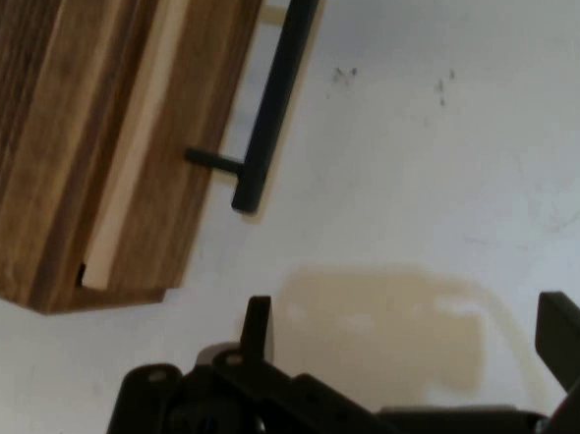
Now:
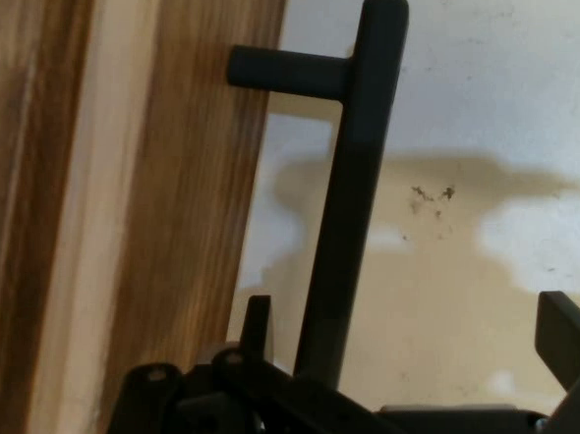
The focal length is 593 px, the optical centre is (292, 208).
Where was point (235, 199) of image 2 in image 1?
[234, 58]
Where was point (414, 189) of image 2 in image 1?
[335, 68]
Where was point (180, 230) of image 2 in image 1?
[205, 43]
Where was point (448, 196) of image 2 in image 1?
[353, 73]
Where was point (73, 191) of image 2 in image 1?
out of view
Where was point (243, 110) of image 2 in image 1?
[244, 6]
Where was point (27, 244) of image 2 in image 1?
[144, 11]
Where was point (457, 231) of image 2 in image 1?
[356, 92]
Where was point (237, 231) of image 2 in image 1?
[233, 80]
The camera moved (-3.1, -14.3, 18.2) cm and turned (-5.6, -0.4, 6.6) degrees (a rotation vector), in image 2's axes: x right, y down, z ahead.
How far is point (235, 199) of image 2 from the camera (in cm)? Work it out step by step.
Match in image 1: (234, 58)
Lens distortion: small
With the camera's turn undone = (234, 58) rotated by (5.6, 0.4, -6.6) degrees = (216, 3)
Parallax in y = 3 − 199 = -196 px
Pixels from centre = 3 − 208 = -205 px
Depth = (focal length × move down − pixels from centre × move ahead) ÷ parallax = (593 × (-14.3) − (-205) × 18.2) ÷ (-196) = (-8479.9 − (-3731)) ÷ (-196) = -4748.9 ÷ (-196) = 24.2 cm
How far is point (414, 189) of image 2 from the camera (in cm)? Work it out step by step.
Match in image 1: (335, 68)
Lens distortion: small
With the camera's turn undone = (335, 68) rotated by (5.6, 0.4, -6.6) degrees = (320, 1)
Parallax in y = 1 − 189 = -188 px
Pixels from centre = 1 − 208 = -207 px
Depth = (focal length × move down − pixels from centre × move ahead) ÷ parallax = (593 × (-14.3) − (-207) × 18.2) ÷ (-188) = (-8479.9 − (-3767.4)) ÷ (-188) = -4712.5 ÷ (-188) = 25.1 cm
